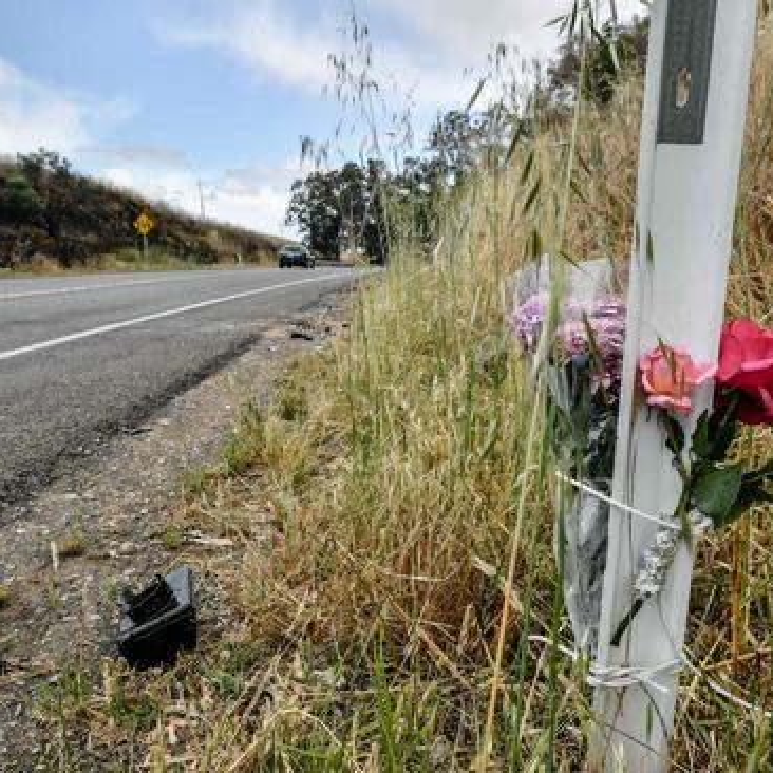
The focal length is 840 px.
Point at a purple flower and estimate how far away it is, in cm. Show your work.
Position in the image: (577, 330)
Endpoints: (510, 315), (621, 343)
Size in pixels = √((621 - 510)² + (343 - 315)²) = 114 px
Actual size ≈ 11.9 cm
Distance from the camera = focal length · actual size / size in pixels = 840 · 11.9 / 114 = 87.7 cm
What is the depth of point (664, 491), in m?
0.715
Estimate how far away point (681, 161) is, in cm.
65.3
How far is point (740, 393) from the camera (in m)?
0.702
